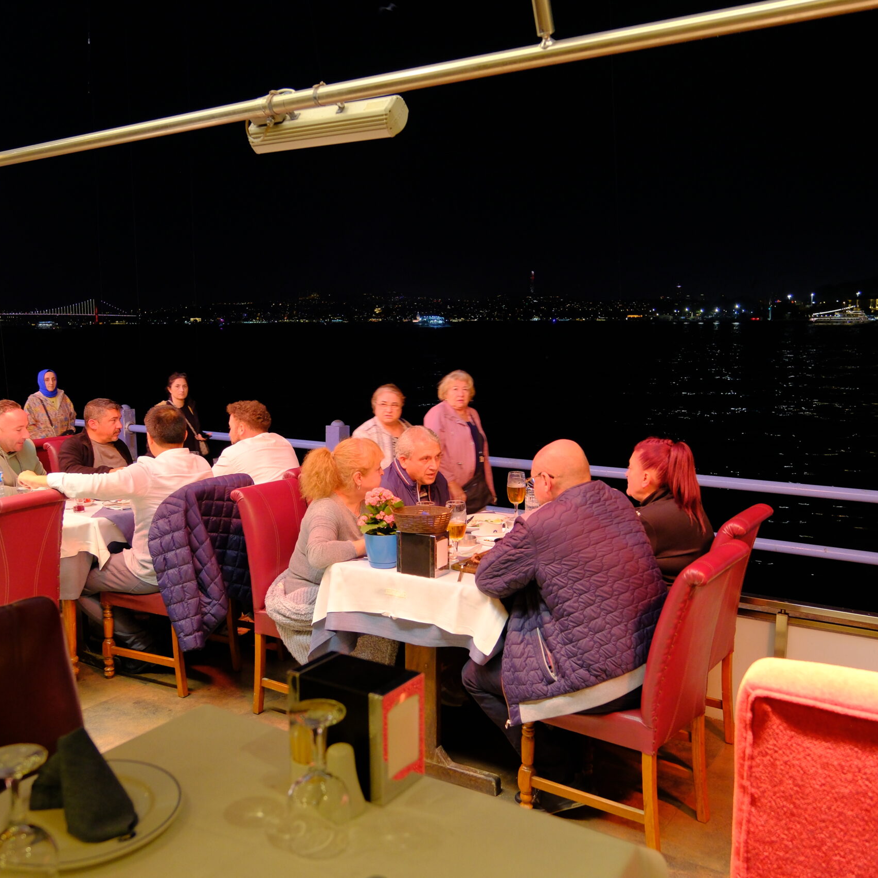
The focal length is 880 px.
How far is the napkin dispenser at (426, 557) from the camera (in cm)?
331.6
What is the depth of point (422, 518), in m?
3.12
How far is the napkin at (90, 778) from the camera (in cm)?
120.5
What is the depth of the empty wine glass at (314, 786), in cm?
110.2
